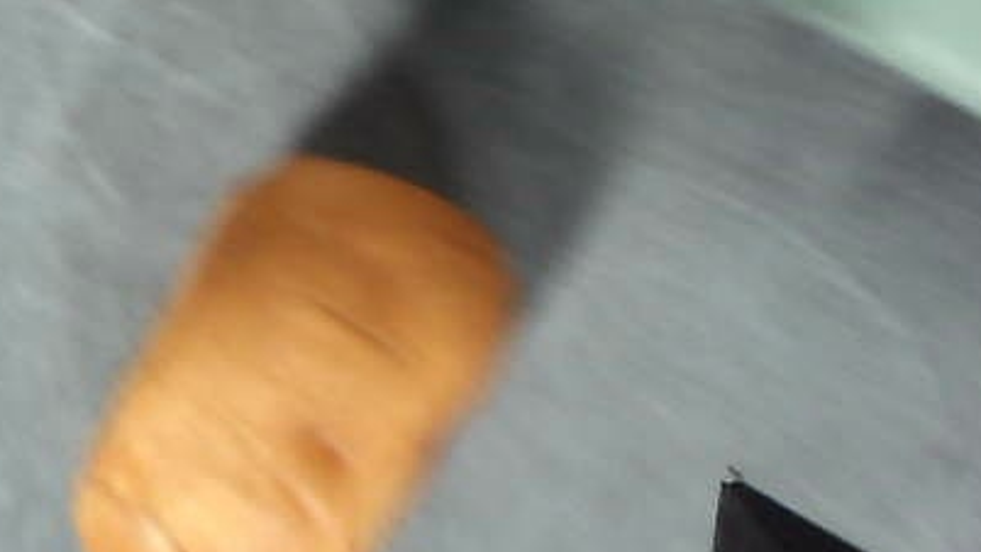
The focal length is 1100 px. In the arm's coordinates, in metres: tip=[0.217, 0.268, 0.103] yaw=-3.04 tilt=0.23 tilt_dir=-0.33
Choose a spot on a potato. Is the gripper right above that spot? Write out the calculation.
Potato: at (294, 406)
Going straight down, the gripper lands at: (386, 416)
Gap right in the image ~ -0.013 m
Gap up in the image ~ 0.001 m
Image right, in the arm's axes = (cos(yaw), sin(yaw)) = (cos(-3.04), sin(-3.04)) = (-0.995, -0.101)
Image up, in the arm's axes = (-sin(yaw), cos(yaw)) = (0.101, -0.995)
Move = gap right * image right + gap up * image up = -0.013 * (-0.995, -0.101) + 0.001 * (0.101, -0.995) = (0.013, 0.000) m
Target = tip + move = (0.217, 0.268) + (0.013, 0.000) = (0.230, 0.268) m
Length of the move = sqrt(0.013**2 + 0.000**2) = 0.013 m
Lined up (within 0.02 m)? 0.013 < 0.02, so yes
